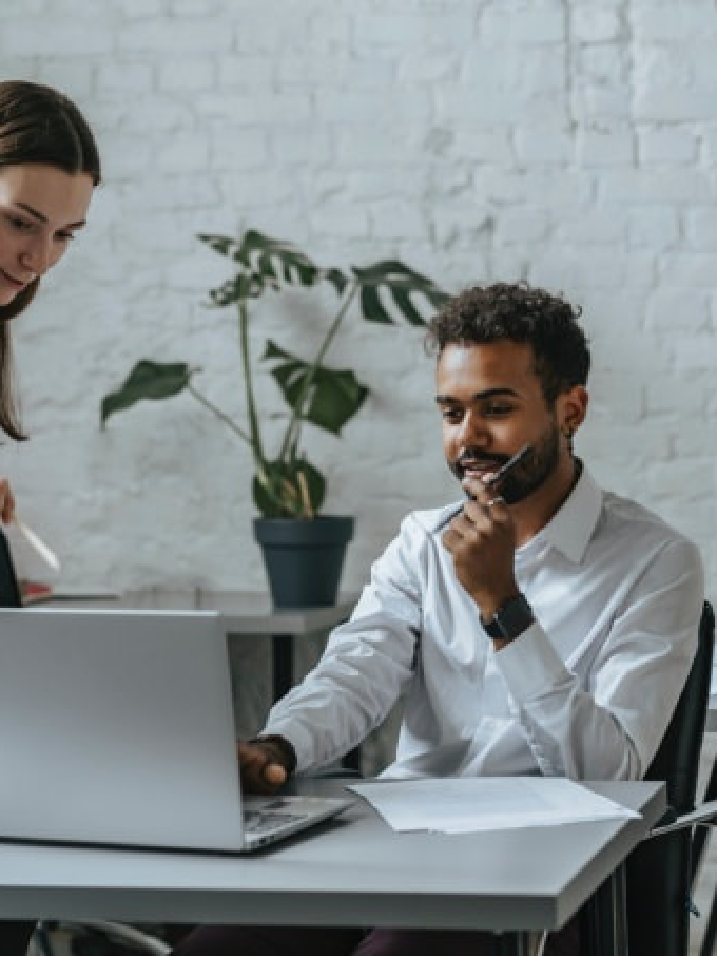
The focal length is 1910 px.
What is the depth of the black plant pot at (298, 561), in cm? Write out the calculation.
Edge pixels: (253, 532), (354, 532)
Actual size: about 21.2 cm
Apparent size = 354 - 253 = 101 px
Distance from the camera = focal length * actual size / apparent size = 1910 * 21.2 / 101 = 400.9 cm
